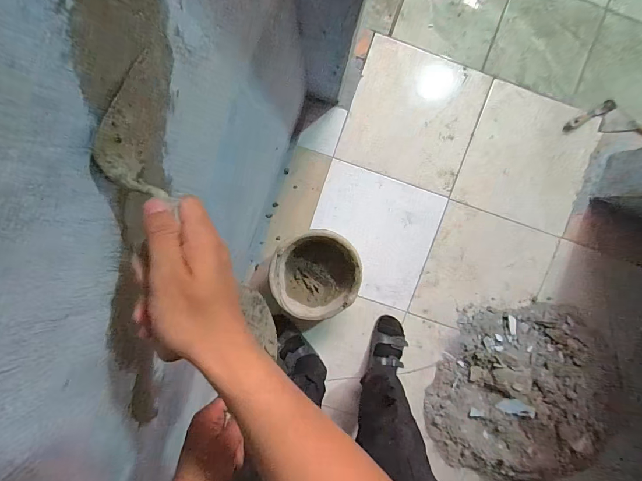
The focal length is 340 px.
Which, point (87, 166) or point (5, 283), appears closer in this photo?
point (5, 283)

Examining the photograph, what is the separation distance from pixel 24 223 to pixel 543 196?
4.324 feet

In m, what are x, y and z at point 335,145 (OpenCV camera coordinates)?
(0.046, -0.308, 1.088)

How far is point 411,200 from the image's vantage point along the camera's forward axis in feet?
3.600

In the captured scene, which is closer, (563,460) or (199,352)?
(199,352)

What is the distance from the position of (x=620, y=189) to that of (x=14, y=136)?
4.559 ft

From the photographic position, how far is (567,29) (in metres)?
1.061

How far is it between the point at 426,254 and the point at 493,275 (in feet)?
0.831

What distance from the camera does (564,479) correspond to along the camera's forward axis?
45.83 inches

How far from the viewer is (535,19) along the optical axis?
1.061 meters

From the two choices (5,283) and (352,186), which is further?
(352,186)

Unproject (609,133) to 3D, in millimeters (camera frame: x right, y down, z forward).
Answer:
(984, -364, 1147)

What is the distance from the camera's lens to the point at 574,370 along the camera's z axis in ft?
3.570

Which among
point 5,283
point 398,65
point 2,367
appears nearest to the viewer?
point 5,283

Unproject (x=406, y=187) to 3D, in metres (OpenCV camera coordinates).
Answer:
(0.279, -0.173, 1.091)

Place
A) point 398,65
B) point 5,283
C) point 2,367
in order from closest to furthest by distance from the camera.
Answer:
point 5,283 → point 2,367 → point 398,65

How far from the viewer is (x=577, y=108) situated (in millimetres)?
1096

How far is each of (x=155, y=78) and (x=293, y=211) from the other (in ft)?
2.747

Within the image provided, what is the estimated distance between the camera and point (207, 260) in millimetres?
244

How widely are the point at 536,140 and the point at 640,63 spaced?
1.248 feet

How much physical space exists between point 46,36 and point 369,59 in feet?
3.440

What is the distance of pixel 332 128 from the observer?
1.081 meters

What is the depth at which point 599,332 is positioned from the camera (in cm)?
118.5
